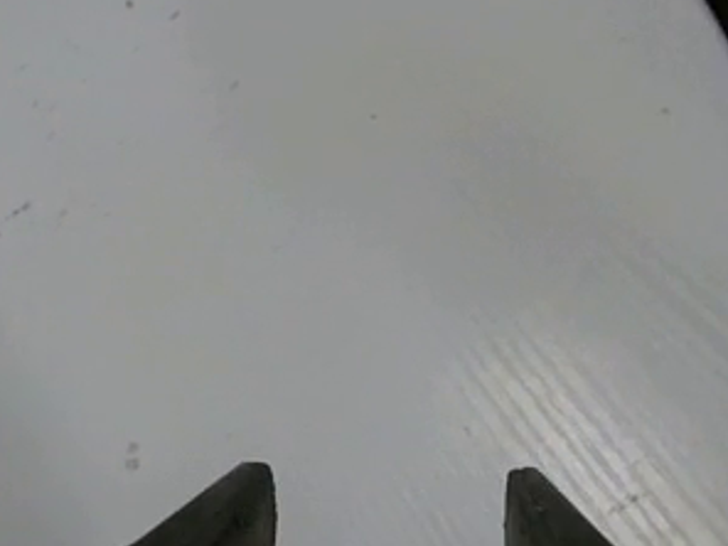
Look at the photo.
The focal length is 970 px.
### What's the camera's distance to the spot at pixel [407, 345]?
The depth is 0.261 meters.

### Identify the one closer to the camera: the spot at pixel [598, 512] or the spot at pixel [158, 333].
That would be the spot at pixel [598, 512].

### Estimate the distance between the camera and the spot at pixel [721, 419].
Roughly 0.217 meters from the viewpoint.

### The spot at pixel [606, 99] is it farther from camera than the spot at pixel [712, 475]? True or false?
true

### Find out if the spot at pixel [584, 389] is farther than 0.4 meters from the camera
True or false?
false

